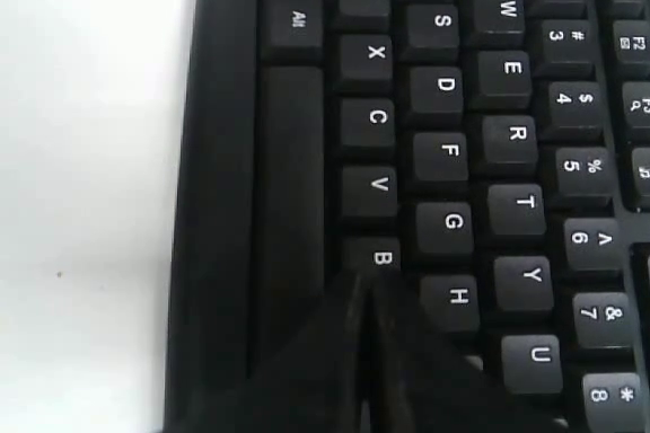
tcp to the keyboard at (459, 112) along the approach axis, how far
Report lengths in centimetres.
4.6 centimetres
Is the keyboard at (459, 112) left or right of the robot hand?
right
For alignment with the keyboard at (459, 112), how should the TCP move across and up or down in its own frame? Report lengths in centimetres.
2.6 centimetres right; 4.0 centimetres up
